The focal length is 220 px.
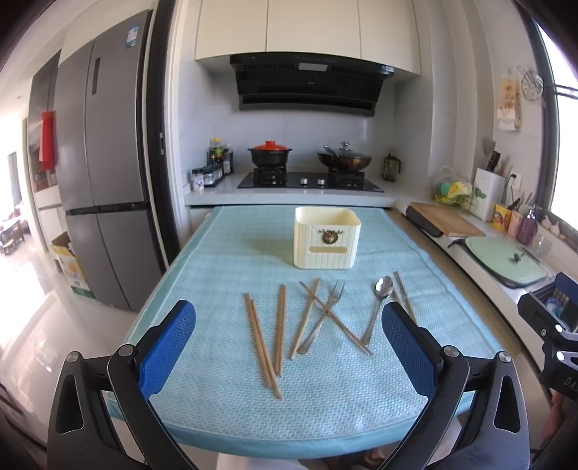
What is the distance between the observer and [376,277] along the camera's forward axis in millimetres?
528

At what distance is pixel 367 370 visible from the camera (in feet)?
0.987

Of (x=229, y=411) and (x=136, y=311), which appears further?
(x=136, y=311)

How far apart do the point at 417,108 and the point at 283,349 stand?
1.373m

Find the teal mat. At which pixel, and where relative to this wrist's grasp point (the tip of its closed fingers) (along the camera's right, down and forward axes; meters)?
(217, 408), offset (-0.099, 0.204, 0.106)

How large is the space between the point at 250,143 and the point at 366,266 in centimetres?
117.4

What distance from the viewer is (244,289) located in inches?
19.24

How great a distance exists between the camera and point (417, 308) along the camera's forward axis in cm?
41.9

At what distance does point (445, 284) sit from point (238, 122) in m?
1.437

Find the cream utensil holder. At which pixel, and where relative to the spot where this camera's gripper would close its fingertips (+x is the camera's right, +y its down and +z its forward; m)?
(327, 238), offset (0.094, -0.036, 0.391)

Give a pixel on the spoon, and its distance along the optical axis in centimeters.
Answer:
(383, 286), 47.1 centimeters

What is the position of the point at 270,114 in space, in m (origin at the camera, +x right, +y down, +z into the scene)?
(-0.109, -0.823, 1.301)

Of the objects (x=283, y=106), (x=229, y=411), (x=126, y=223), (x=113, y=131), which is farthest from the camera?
(x=283, y=106)

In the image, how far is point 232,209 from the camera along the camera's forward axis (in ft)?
3.098

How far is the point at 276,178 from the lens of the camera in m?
1.169

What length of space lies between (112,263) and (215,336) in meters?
1.184

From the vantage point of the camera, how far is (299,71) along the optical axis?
1.008 meters

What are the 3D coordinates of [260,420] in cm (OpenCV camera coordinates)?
(-3.7, 24.6, 22.8)

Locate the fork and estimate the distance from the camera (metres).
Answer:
(334, 296), 0.467 metres

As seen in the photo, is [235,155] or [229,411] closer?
[229,411]

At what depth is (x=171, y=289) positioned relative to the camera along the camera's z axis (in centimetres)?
47.2
